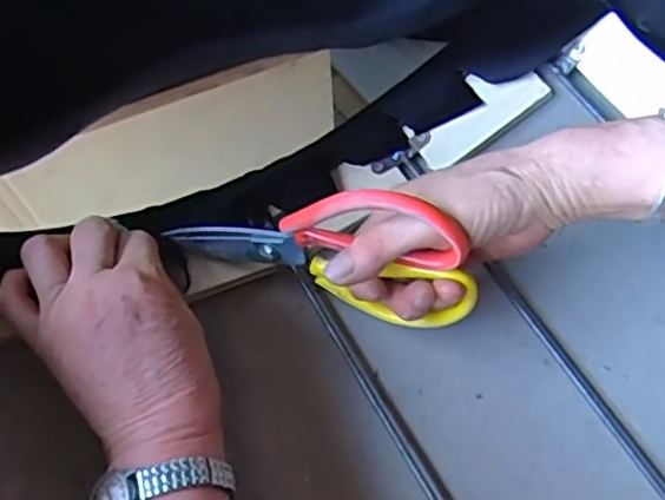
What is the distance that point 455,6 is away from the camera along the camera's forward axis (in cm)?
49.1

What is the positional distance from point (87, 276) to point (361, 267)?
0.462 feet

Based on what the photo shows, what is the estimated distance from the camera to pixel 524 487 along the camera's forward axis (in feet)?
1.37

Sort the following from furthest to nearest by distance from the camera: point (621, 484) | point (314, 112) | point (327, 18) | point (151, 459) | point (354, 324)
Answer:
point (314, 112) > point (327, 18) > point (354, 324) > point (621, 484) > point (151, 459)

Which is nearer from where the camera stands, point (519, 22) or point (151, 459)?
point (151, 459)

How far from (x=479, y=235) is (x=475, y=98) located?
174 millimetres

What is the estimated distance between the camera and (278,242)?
0.41 meters

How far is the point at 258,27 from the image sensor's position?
54.2 cm

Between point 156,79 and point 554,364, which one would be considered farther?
point 156,79

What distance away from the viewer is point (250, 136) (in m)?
0.74

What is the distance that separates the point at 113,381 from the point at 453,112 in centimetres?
30.5

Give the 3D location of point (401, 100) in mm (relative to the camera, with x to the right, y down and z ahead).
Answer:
(50, -109, 499)

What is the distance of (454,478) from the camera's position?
0.42m

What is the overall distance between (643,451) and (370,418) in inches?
6.42

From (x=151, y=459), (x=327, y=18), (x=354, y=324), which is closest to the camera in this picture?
(x=151, y=459)

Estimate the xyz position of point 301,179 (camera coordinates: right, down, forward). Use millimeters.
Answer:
(-23, -51, 494)

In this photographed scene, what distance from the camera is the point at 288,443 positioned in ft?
1.35

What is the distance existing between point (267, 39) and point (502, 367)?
0.31 meters

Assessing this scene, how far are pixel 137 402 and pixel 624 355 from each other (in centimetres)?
29.4

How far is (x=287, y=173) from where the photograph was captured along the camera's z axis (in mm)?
500

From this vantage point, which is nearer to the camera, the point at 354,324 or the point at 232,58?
the point at 354,324

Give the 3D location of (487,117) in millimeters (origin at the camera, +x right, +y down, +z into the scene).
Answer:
(111, -95, 489)

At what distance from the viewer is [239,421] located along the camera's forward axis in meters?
0.41
